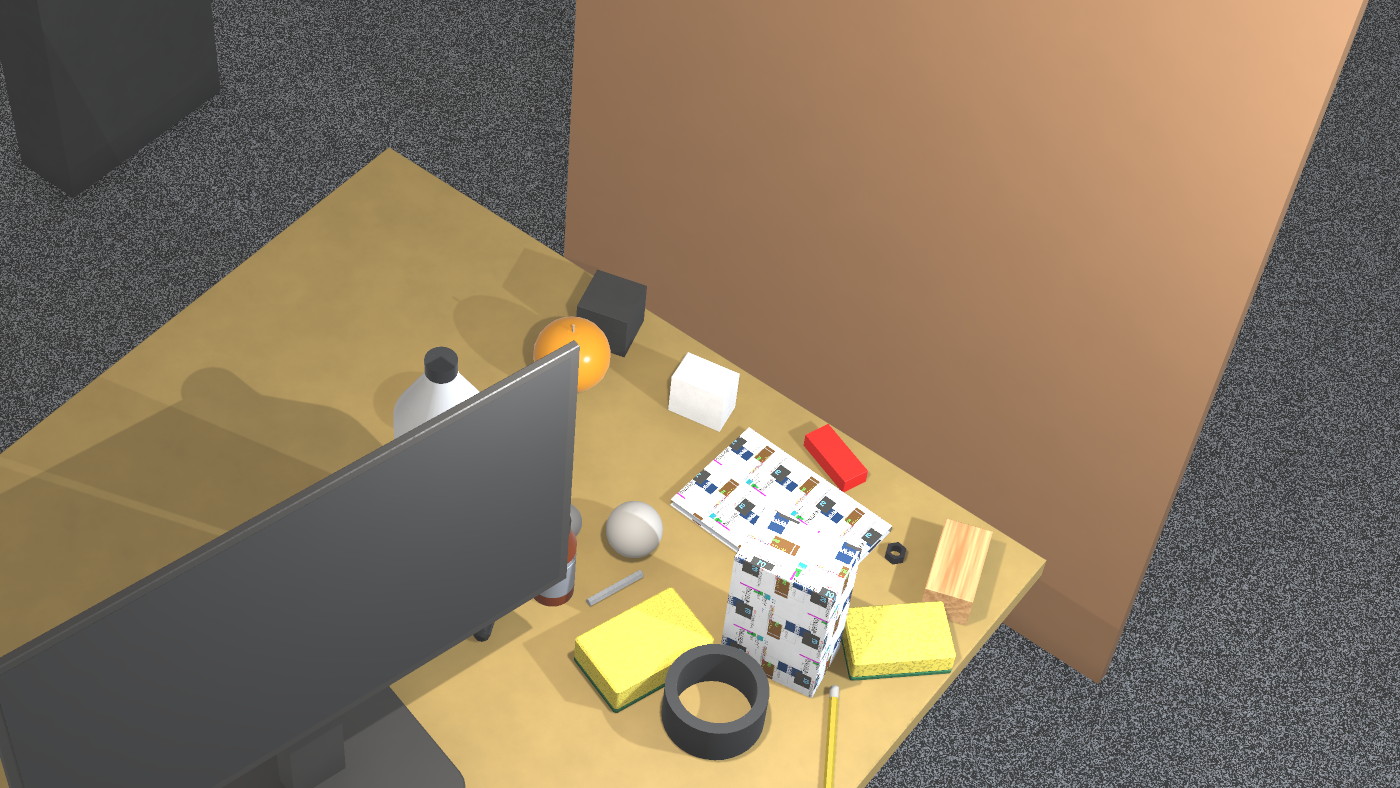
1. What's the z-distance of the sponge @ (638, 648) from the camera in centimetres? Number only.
224
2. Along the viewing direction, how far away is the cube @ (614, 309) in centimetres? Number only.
248
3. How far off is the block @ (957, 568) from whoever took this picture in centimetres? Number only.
232
